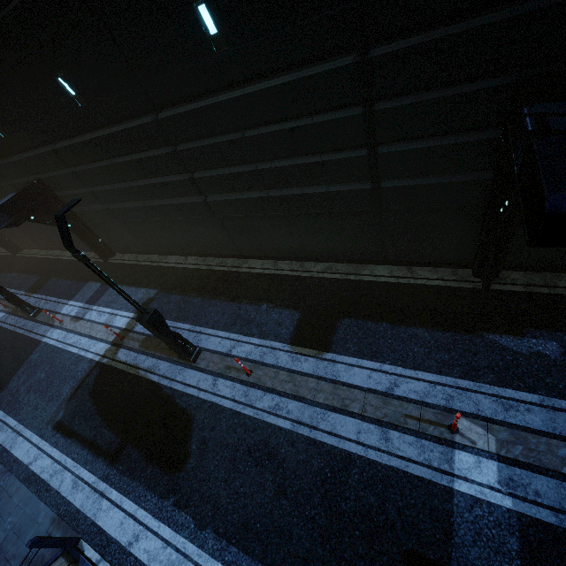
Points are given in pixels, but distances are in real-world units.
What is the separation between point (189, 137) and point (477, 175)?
25.0 feet

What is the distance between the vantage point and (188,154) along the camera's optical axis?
348 inches

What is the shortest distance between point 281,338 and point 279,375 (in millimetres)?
1236

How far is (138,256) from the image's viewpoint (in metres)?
15.5

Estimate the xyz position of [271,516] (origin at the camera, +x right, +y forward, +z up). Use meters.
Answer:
(-0.26, 6.07, -5.00)

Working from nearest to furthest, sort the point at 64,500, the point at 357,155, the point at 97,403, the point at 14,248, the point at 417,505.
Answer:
the point at 417,505 → the point at 357,155 → the point at 64,500 → the point at 97,403 → the point at 14,248

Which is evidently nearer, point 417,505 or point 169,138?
point 417,505

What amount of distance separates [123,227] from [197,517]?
12.9 meters

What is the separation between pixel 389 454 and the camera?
611 centimetres

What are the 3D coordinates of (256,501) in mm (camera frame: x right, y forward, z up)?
(-583, 6320, -4888)

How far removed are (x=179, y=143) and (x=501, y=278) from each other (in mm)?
10337

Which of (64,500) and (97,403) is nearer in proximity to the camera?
(64,500)

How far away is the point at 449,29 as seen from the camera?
15.7 feet

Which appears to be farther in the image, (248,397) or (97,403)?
(97,403)

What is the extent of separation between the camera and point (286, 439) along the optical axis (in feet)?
22.9

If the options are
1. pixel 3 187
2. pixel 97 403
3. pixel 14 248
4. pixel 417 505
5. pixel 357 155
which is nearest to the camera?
pixel 417 505

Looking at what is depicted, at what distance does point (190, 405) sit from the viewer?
27.7 ft

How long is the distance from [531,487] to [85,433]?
11.5m

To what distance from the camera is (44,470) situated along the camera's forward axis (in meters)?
8.58

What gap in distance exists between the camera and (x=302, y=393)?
24.8 ft

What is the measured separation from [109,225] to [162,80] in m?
9.46

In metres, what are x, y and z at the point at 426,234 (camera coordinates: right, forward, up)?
(4.18, 8.23, 1.40)

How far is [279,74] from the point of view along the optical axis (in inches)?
257
